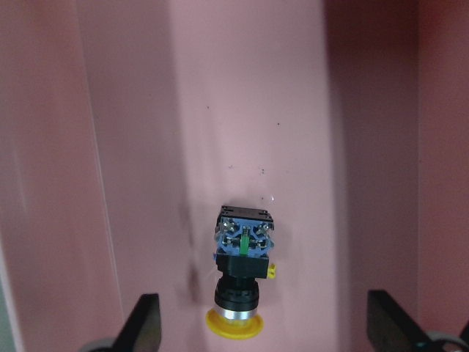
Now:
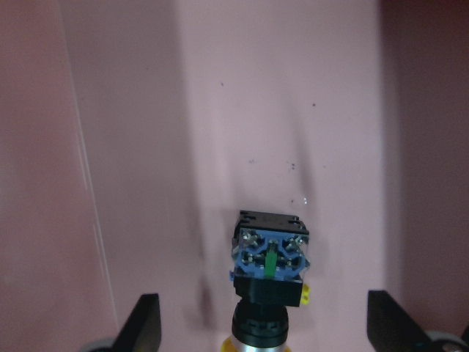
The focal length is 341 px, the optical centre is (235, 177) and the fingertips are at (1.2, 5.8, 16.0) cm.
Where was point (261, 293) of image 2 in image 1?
[237, 268]
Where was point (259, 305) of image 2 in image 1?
[235, 278]
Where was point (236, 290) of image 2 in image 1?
[218, 267]
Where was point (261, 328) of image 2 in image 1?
[237, 296]
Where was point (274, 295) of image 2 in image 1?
[247, 269]
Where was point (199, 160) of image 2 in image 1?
[189, 166]
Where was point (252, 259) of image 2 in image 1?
[230, 242]
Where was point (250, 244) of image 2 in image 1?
[229, 230]
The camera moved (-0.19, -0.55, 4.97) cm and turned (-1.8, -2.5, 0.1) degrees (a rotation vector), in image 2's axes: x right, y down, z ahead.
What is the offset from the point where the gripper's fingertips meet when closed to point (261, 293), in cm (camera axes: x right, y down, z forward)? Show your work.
Same point in image 1: (237, 268)
Lens distortion: small
Corrected for the turn = (237, 268) rotated by (1.8, 2.5, -0.1) degrees = (252, 257)
Shift in y = 257 - 293 = -36 px
Pixels from centre = 257 - 177 = 80 px
Depth = (focal length * move down - pixels from centre * move ahead) / shift = (341 * (-0.55) - 80 * 4.97) / (-36) = (-187.55 - 397.6) / (-36) = -585.15 / (-36) = 16.3 cm
Right of the camera = (x - centre x) * depth / focal length = (261 - 235) * 16.3 / 341 = 1.2 cm
Down from the camera = (y - centre y) * depth / focal length = (293 - 177) * 16.3 / 341 = 5.5 cm
Offset = (right, down, depth) - fingertips = (1.2, 5.5, 16.3) - (1.2, 5.8, 16.0) = (0.0, -0.3, 0.3) cm
If I closed now, would that point be between the fingertips? yes
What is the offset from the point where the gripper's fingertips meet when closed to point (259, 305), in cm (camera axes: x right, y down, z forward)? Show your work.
Same point in image 1: (235, 278)
Lens distortion: small
Corrected for the turn = (235, 278) rotated by (1.8, 2.5, -0.1) degrees = (250, 267)
Shift in y = 267 - 305 = -38 px
Pixels from centre = 267 - 177 = 90 px
Depth = (focal length * move down - pixels from centre * move ahead) / shift = (341 * (-0.55) - 90 * 4.97) / (-38) = (-187.55 - 447.3) / (-38) = -634.85 / (-38) = 16.7 cm
Right of the camera = (x - centre x) * depth / focal length = (259 - 235) * 16.7 / 341 = 1.2 cm
Down from the camera = (y - centre y) * depth / focal length = (305 - 177) * 16.7 / 341 = 6.3 cm
Offset = (right, down, depth) - fingertips = (1.2, 6.3, 16.7) - (1.2, 5.8, 16.0) = (0.0, 0.5, 0.7) cm
If I closed now, would that point be between the fingertips? maybe
